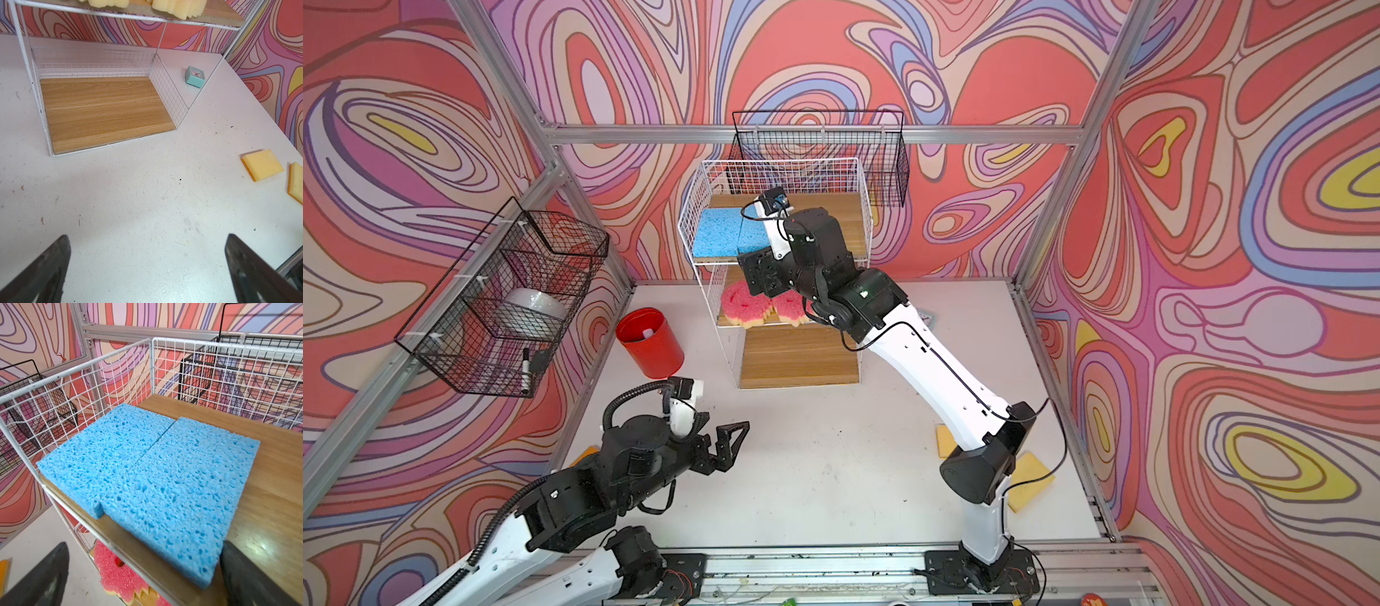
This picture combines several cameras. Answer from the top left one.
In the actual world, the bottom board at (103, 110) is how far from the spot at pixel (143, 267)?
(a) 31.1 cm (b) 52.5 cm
(a) 31.1 cm
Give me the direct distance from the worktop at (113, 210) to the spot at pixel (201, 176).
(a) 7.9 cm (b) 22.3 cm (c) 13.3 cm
(b) 22.3 cm
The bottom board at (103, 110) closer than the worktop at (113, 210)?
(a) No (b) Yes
(a) No
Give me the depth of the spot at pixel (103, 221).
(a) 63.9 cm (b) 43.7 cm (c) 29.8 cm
(c) 29.8 cm
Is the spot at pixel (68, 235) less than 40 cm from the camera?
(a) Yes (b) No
(a) Yes
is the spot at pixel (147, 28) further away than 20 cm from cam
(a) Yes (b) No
(a) Yes
